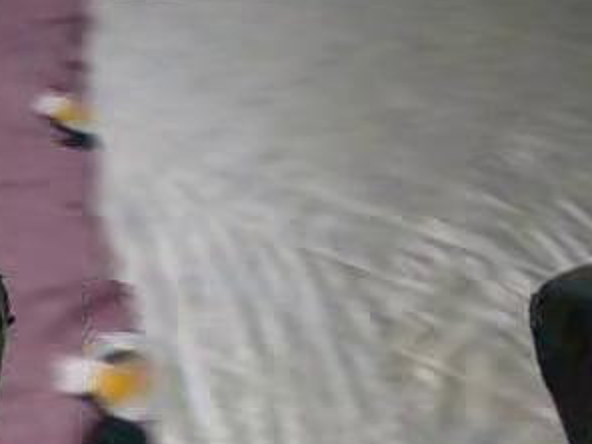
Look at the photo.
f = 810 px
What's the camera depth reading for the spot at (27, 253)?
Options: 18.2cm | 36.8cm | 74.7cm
74.7cm

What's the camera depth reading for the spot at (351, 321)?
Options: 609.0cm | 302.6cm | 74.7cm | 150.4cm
74.7cm

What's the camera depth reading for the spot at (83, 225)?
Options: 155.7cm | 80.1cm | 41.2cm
80.1cm

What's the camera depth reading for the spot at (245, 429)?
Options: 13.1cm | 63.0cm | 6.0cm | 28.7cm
63.0cm

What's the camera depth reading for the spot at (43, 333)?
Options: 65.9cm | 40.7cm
65.9cm

